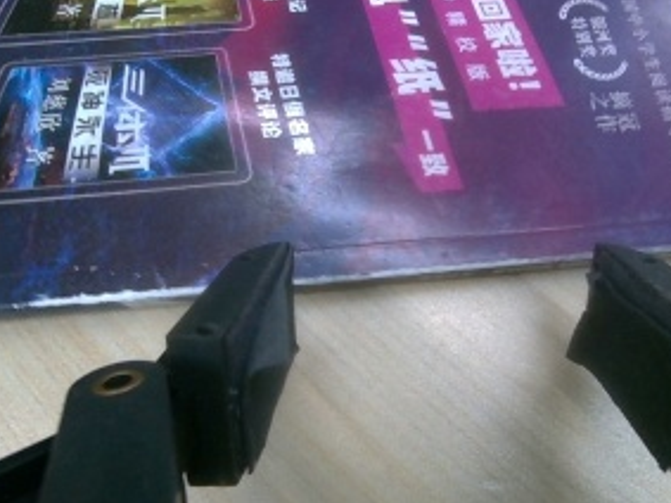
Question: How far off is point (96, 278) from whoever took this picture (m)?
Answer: ~0.115 metres

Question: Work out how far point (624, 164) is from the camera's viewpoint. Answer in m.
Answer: ~0.119 metres

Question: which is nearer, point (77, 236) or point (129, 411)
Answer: point (129, 411)

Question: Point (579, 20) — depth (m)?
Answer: ~0.135 metres

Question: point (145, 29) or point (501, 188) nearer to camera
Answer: point (501, 188)

